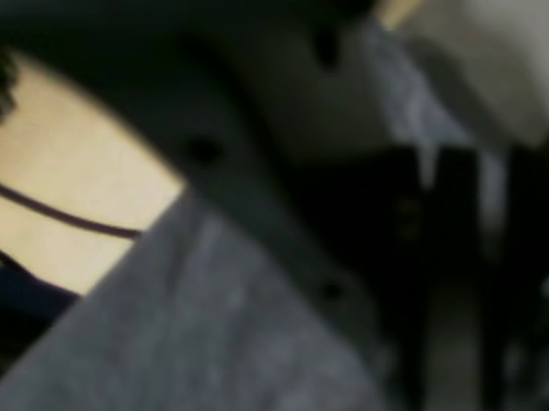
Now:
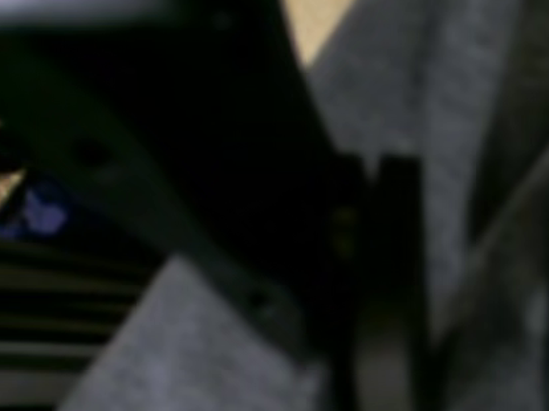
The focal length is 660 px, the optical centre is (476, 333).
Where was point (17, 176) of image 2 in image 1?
out of view
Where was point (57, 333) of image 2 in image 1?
out of view
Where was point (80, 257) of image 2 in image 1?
out of view
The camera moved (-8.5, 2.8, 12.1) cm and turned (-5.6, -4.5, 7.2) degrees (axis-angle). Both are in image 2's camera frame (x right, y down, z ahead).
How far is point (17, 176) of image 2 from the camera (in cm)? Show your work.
In image 1: out of view, so can't triangulate
Depth by eye ≈ 32.8 cm
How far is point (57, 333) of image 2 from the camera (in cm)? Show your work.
In image 1: out of view, so can't triangulate
Depth by eye ≈ 28.6 cm
